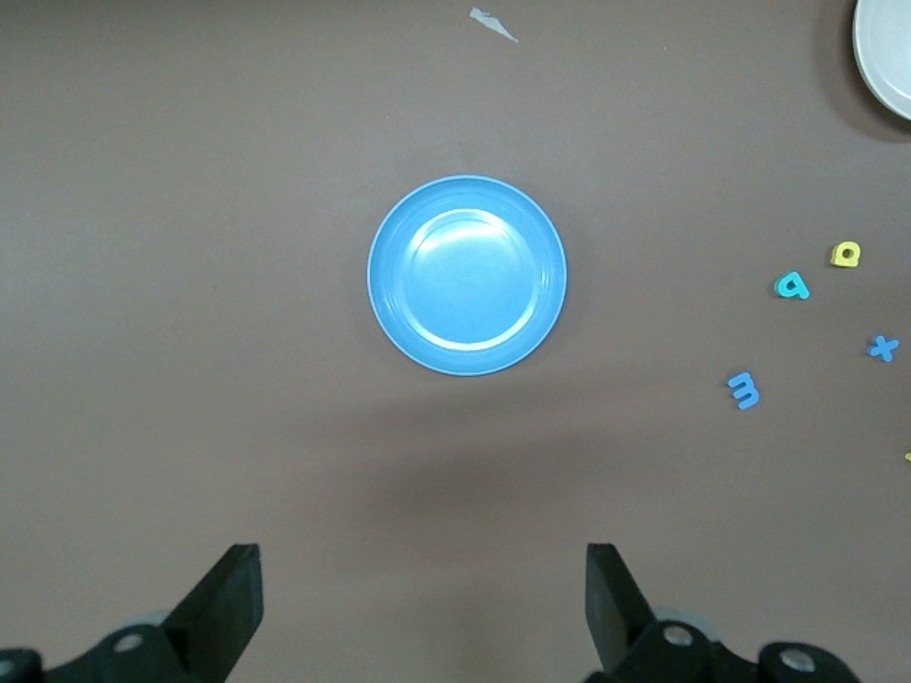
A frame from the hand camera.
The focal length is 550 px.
Estimate the blue plate at (466, 266)'s real width, not how big it looks in the image.

19.7cm, roughly.

